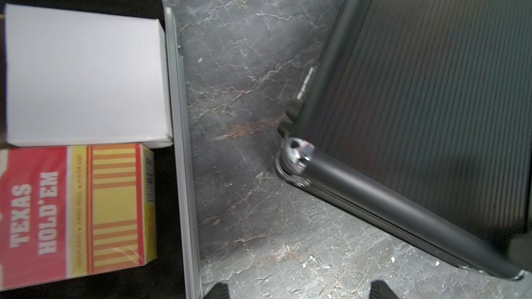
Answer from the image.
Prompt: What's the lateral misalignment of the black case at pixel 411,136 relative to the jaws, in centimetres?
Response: Looks like 7.5 centimetres to the right.

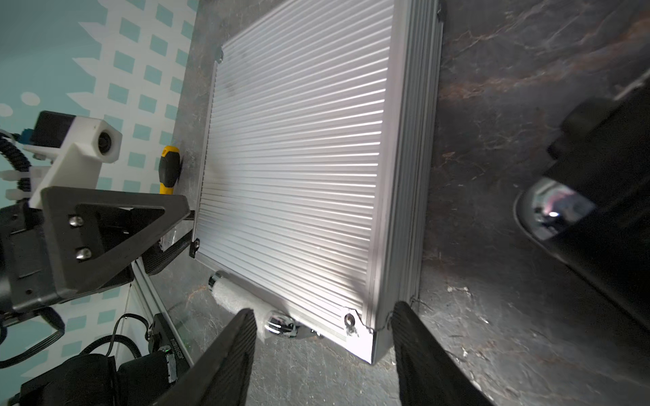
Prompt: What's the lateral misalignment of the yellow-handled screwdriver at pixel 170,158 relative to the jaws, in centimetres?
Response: Looks like 27.5 centimetres to the left.

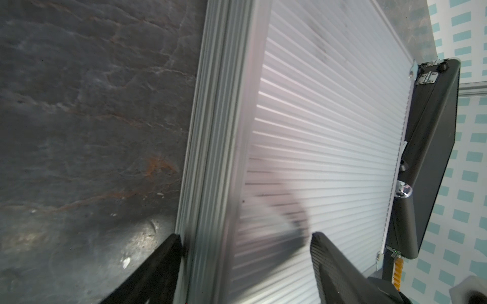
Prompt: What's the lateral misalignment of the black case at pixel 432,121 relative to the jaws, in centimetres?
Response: Looks like 27.6 centimetres to the right.

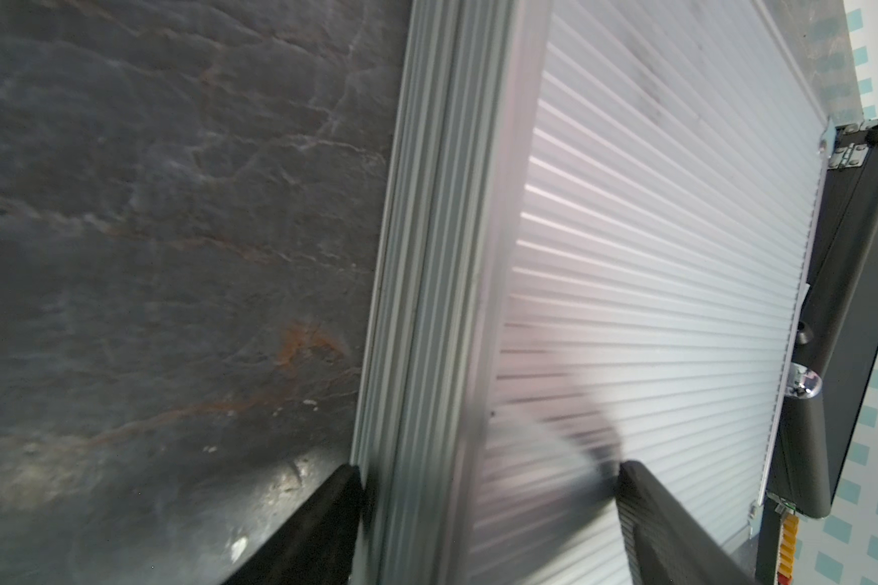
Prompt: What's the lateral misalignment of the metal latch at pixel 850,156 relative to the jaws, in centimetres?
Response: Looks like 32.5 centimetres to the right.

